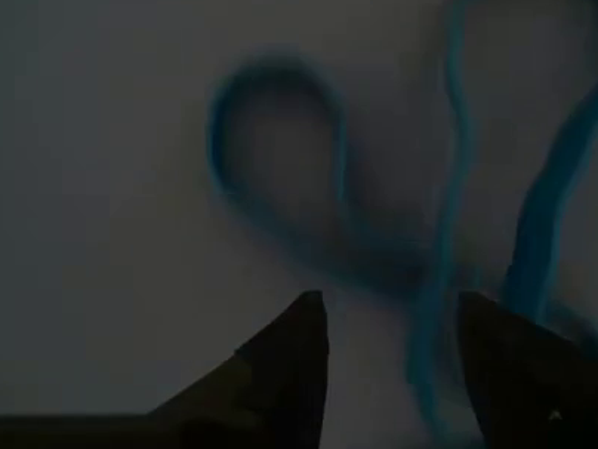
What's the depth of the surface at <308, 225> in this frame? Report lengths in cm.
That's 15.4 cm.
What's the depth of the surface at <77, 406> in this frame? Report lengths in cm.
That's 17.0 cm.
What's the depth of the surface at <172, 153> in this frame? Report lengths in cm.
That's 15.5 cm.
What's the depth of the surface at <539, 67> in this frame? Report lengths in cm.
That's 14.1 cm.
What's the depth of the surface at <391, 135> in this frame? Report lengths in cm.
That's 14.8 cm.
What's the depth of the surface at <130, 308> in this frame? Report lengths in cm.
That's 16.3 cm.
